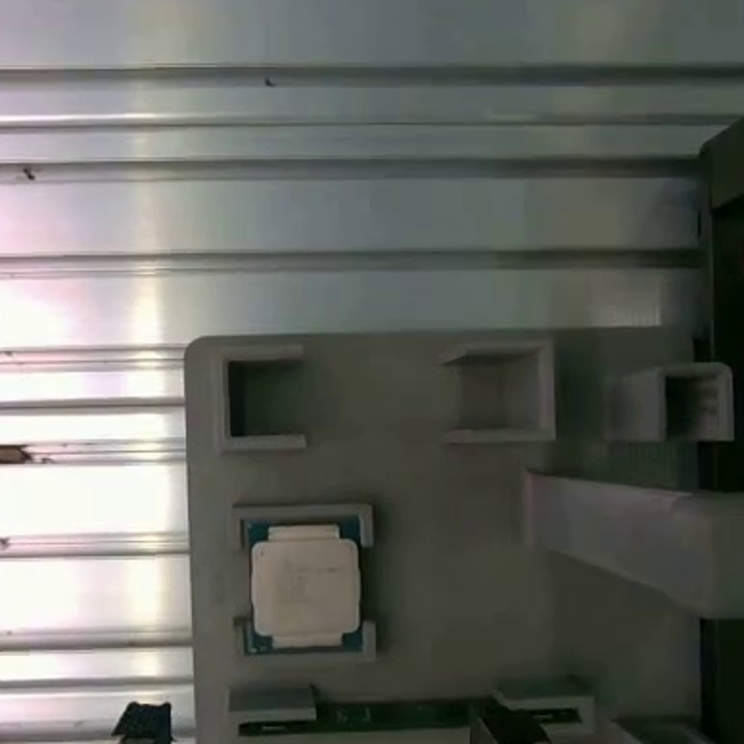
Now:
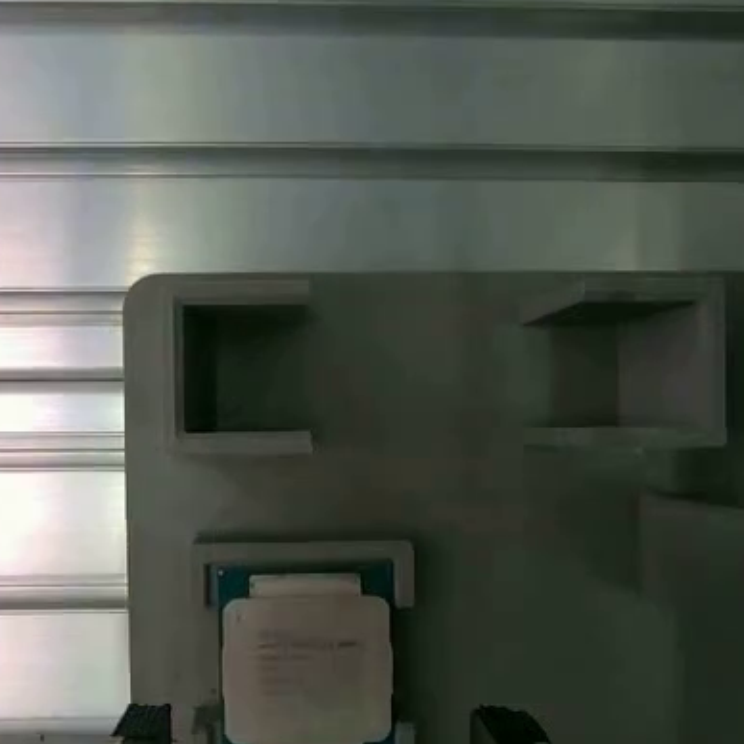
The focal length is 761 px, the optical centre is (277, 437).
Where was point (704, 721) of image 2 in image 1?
[567, 621]
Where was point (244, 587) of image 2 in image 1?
[265, 535]
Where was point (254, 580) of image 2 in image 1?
[271, 530]
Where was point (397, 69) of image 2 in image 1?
[357, 200]
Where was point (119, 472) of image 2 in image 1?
[182, 464]
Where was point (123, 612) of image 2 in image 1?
[186, 557]
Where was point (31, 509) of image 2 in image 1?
[123, 489]
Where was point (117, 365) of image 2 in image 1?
[180, 395]
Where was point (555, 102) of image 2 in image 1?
[459, 218]
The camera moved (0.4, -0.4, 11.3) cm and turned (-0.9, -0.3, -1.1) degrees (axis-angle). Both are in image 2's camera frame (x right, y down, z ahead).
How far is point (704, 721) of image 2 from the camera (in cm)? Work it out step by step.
In image 1: (567, 621)
Lens distortion: small
Without the rotation = (567, 621) rotated by (0.9, 0.3, 1.1) degrees = (567, 614)
Disparity in x = 567 - 704 = -137 px
Pixels from centre = 567 - 277 = 290 px
Depth = (focal length × move right - pixels from centre × move ahead) / disparity = (761 × 0.4 - 290 × 11.3) / (-137) = (304.4 - 3277) / (-137) = -2972.6 / (-137) = 21.7 cm
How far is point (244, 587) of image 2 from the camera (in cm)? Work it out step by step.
In image 1: (265, 535)
Lens distortion: small
Without the rotation = (265, 535) rotated by (0.9, 0.3, 1.1) degrees = (267, 523)
Disparity in y = 523 - 587 = -64 px
Pixels from centre = 523 - 437 = 86 px
Depth = (focal length × move down - pixels from centre × move ahead) / disparity = (761 × (-0.4) - 86 × 11.3) / (-64) = (-304.4 - 971.8) / (-64) = -1276.2 / (-64) = 19.9 cm
